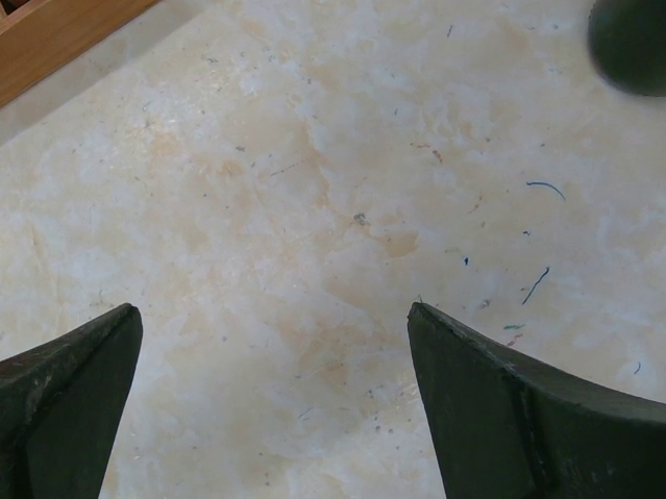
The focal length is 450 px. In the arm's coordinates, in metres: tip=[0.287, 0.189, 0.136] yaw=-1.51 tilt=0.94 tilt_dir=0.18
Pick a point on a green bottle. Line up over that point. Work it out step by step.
Green bottle: at (656, 38)
Spot straight below the gripper: (311, 297)
Gap right in the image ≈ 0.158 m
Gap up in the image ≈ 0.119 m
Image right, in the arm's axes = (cos(yaw), sin(yaw)) = (cos(-1.51), sin(-1.51)) = (0.061, -0.998)
Image up, in the arm's axes = (-sin(yaw), cos(yaw)) = (0.998, 0.061)
Move = gap right × image right + gap up × image up = 0.158 × (0.061, -0.998) + 0.119 × (0.998, 0.061) = (0.128, -0.150) m
Goal = tip + move = (0.287, 0.189) + (0.128, -0.150) = (0.415, 0.039) m
Distance to move = √(0.128² + (-0.150)²) = 0.197 m
Already lined up (within 0.02 m)? 0.197 ≥ 0.02, so no
